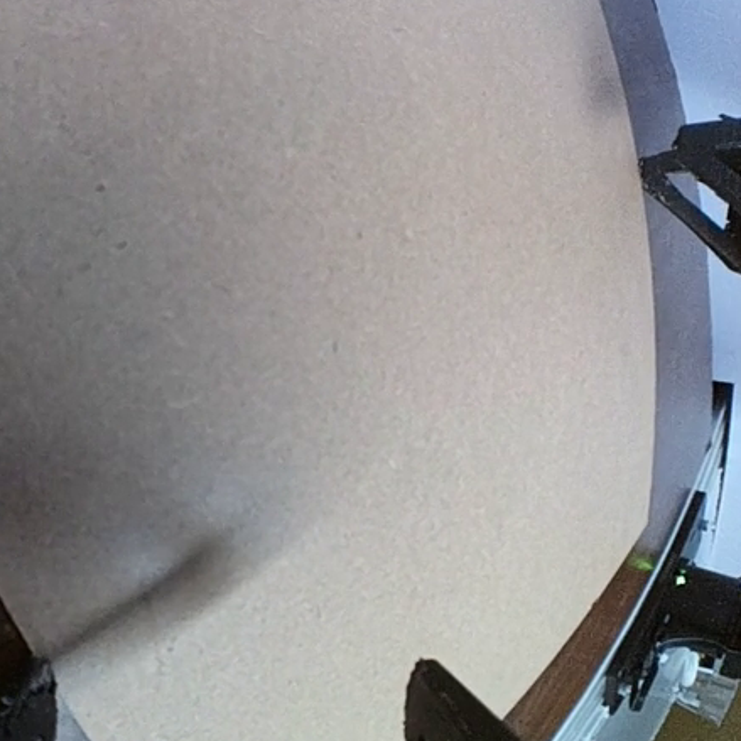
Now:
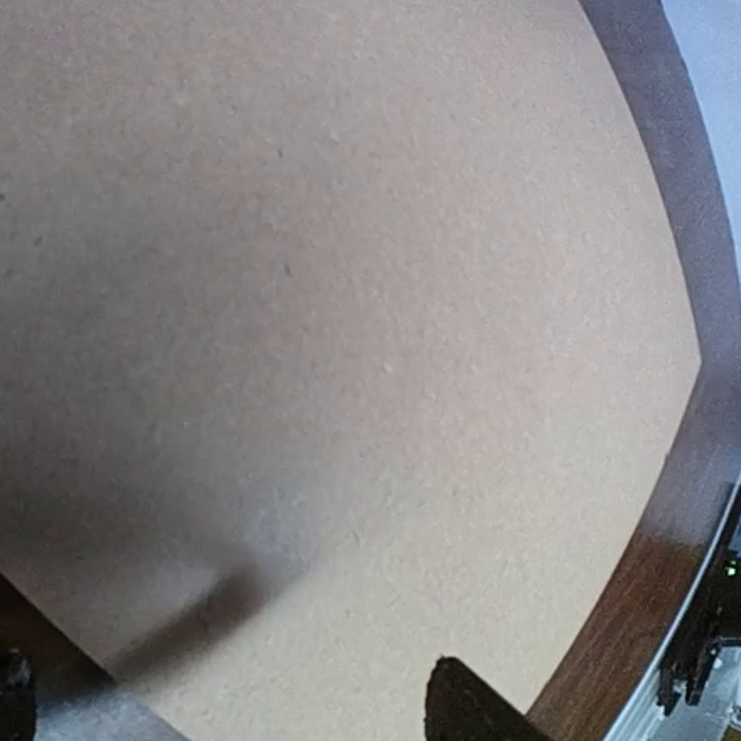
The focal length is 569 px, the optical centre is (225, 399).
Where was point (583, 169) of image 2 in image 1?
[575, 216]
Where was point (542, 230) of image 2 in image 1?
[530, 294]
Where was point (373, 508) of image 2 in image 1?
[343, 606]
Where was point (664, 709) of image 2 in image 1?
[608, 709]
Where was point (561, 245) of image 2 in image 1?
[546, 306]
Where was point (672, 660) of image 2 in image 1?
[619, 667]
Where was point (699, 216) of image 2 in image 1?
[680, 236]
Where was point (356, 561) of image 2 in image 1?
[325, 653]
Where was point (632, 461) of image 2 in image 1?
[594, 500]
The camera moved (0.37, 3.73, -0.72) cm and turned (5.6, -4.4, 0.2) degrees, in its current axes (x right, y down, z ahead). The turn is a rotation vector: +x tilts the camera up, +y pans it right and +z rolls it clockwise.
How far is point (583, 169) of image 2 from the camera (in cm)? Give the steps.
Same point in image 1: (575, 216)
Lens distortion: too large to triangulate
Depth: about 17.5 cm
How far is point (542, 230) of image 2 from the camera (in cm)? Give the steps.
Same point in image 1: (530, 294)
Lens distortion: too large to triangulate
Depth: about 16.1 cm
